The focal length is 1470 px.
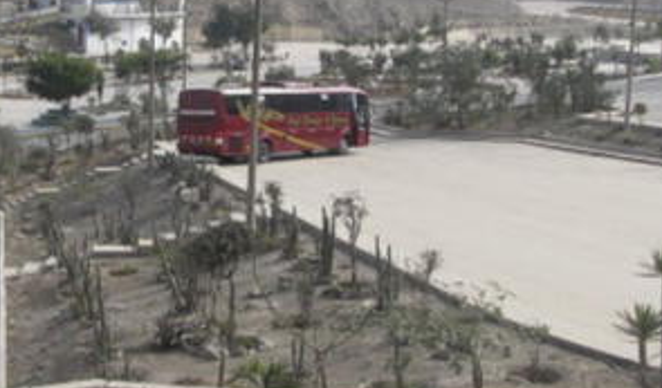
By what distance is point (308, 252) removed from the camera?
21048 millimetres

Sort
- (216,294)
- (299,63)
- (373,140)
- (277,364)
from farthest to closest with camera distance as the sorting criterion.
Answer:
1. (299,63)
2. (373,140)
3. (216,294)
4. (277,364)

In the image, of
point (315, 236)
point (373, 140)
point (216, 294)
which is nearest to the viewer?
point (216, 294)

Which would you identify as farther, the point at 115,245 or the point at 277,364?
the point at 115,245

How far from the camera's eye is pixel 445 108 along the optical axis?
41.5m

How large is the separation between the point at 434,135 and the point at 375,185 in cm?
997

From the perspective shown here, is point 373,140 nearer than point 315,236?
No

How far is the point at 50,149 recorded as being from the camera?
33.9m

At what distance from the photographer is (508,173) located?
104ft

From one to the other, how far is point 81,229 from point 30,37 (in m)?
48.1

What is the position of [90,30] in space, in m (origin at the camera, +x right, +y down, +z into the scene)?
(-12.00, -8.20, 72.49)

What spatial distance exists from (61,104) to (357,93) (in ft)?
59.9

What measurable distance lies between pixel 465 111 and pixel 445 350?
25836 millimetres

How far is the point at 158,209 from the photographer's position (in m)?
26.9

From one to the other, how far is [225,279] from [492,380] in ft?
18.1

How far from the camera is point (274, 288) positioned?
18921 mm

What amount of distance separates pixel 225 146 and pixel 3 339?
50.7 feet

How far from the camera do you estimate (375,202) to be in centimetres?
2722

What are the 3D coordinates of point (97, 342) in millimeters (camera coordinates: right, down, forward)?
(-2485, 1583, 15549)

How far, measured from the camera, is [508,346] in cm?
1552

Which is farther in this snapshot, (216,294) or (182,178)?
(182,178)

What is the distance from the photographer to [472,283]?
19.4 meters

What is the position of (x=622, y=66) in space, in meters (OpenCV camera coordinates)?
(12.39, -5.48, 63.81)
